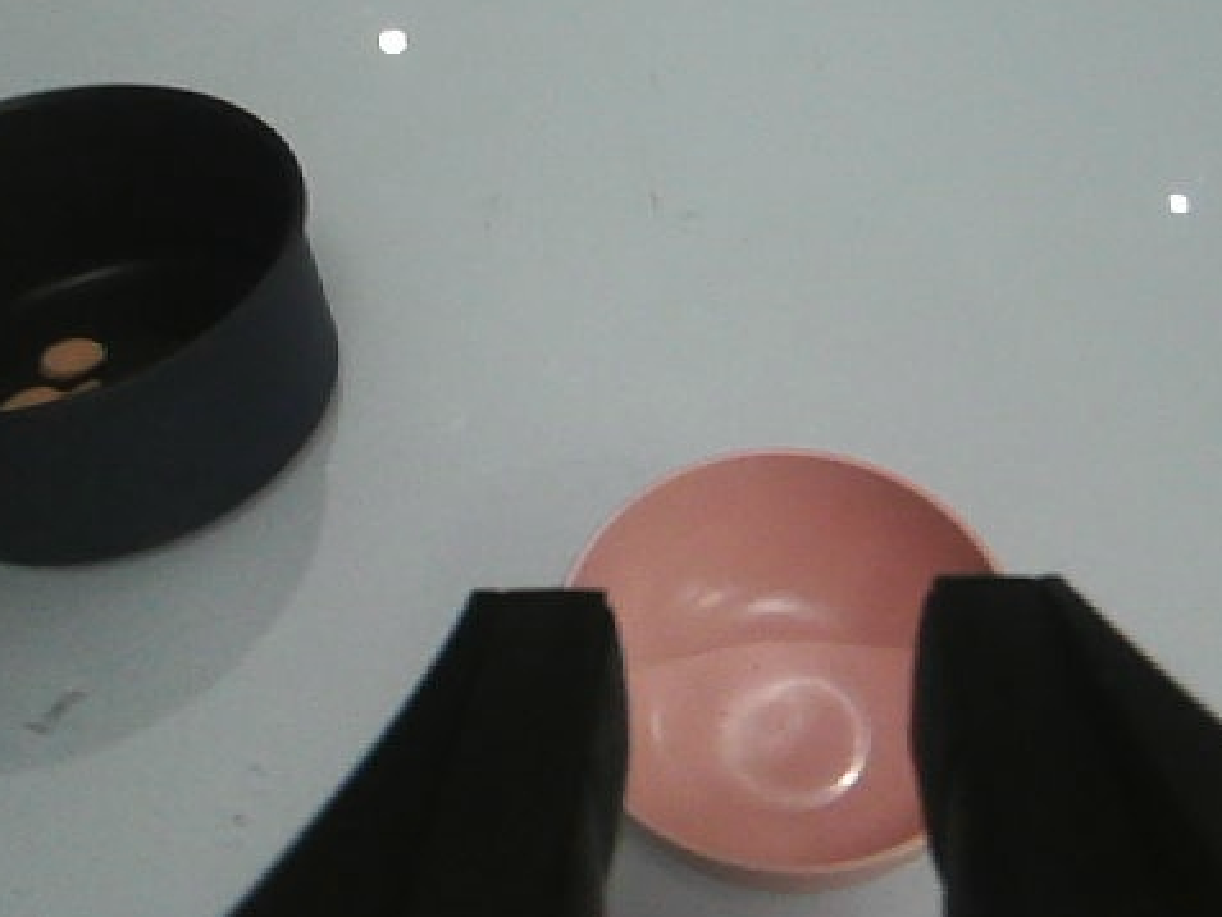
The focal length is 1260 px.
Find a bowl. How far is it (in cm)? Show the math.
Position in the image: (137, 341)
Opposite edges: (133, 85), (133, 549)
Apparent size = 549 - 85 = 464 px
True size ~ 17.7 cm
Distance = focal length * true size / apparent size = 1260 * 17.7 / 464 = 48.1 cm
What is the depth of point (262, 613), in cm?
42.5
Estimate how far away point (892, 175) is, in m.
0.60
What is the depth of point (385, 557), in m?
0.44
